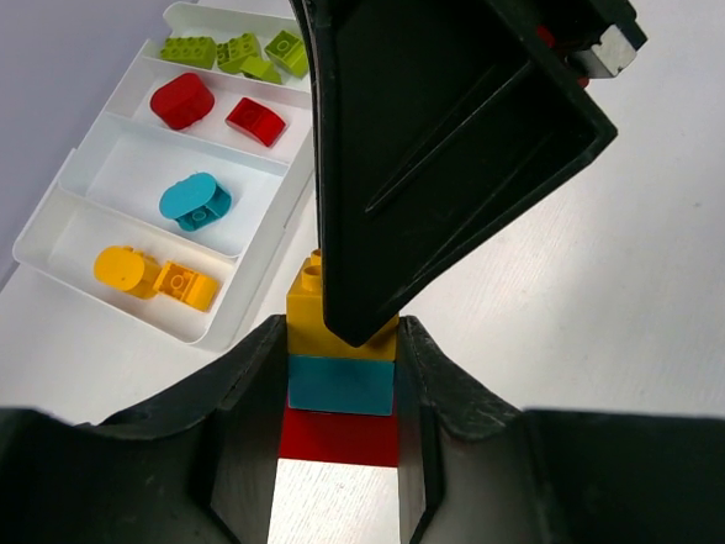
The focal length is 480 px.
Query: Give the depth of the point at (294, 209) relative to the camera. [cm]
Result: 46.5 centimetres
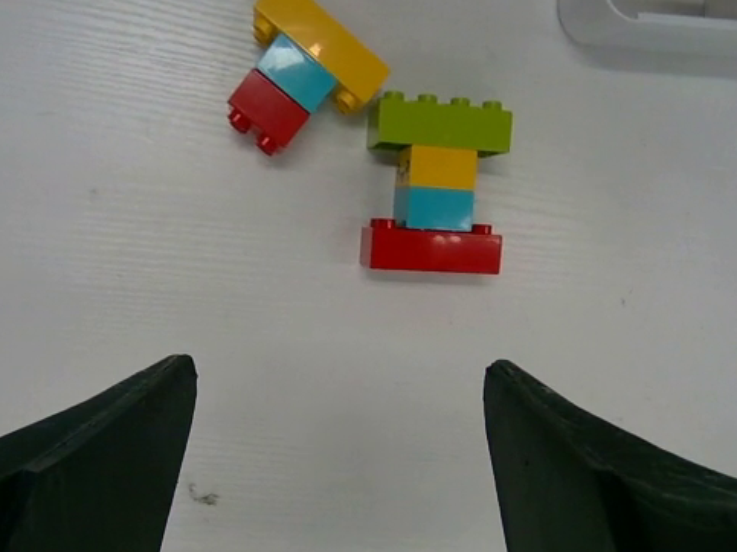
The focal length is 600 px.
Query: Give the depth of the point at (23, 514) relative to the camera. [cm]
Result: 7.3 centimetres
